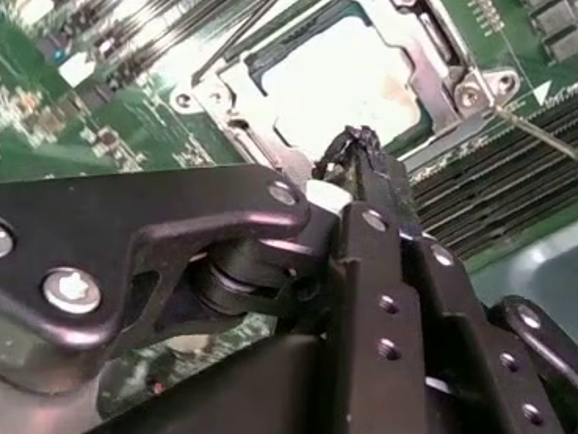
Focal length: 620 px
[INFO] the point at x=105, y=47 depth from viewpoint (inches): 8
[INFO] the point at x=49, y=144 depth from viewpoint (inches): 9
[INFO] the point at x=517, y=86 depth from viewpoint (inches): 8
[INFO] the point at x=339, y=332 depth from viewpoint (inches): 3
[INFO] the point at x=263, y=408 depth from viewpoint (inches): 3
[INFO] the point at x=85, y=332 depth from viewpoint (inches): 3
